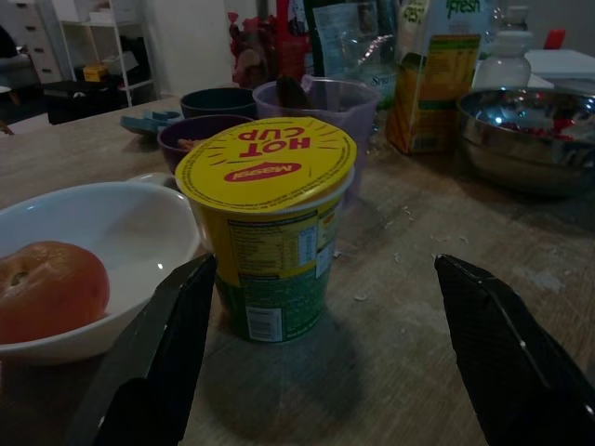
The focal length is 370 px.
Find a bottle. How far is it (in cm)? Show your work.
Pixel: (507, 69)
Edge pixels: (502, 87), (503, 31)
Apparent size = sqrt((503 - 502)**2 + (87 - 31)**2) = 56 px
Actual size ~ 6.7 cm
Distance = focal length * actual size / apparent size = 370 * 6.7 / 56 = 44.3 cm
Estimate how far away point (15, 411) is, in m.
0.205
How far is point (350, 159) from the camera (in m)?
0.197
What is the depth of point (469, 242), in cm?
32.6
